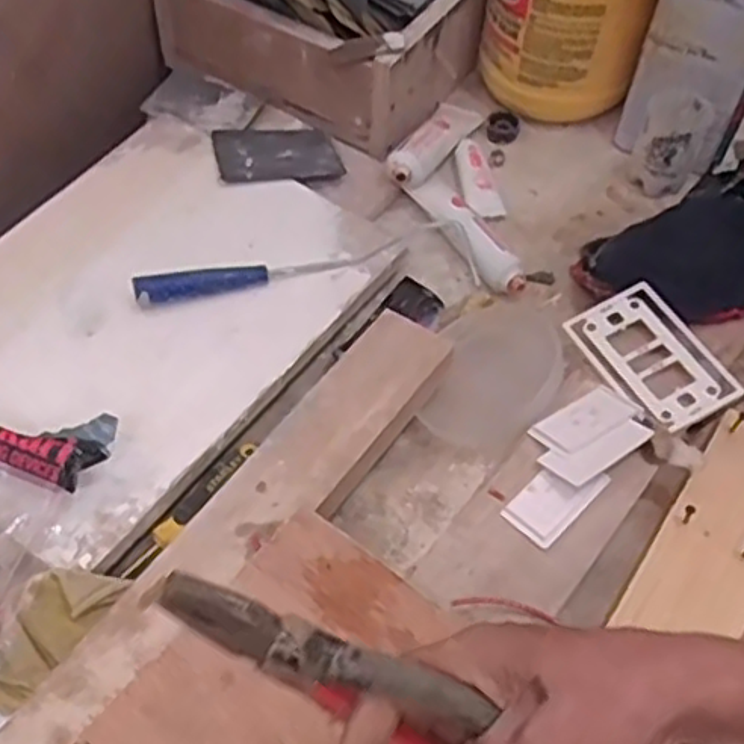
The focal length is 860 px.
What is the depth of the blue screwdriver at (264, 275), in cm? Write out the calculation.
Edges: (132, 285), (403, 245)
True size across the view ≈ 22.7 cm
Size in the image = sqrt((403 - 132)^2 + (285 - 245)^2) = 274 px
Depth = focal length * true size / size in the image = 860 * 22.7 / 274 = 71.2 cm
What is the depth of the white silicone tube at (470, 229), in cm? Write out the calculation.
Edges: (420, 185), (517, 290)
True size across the view ≈ 13.0 cm
Size in the image = sqrt((517 - 420)^2 + (290 - 185)^2) = 143 px
Depth = focal length * true size / size in the image = 860 * 13.0 / 143 = 78.2 cm
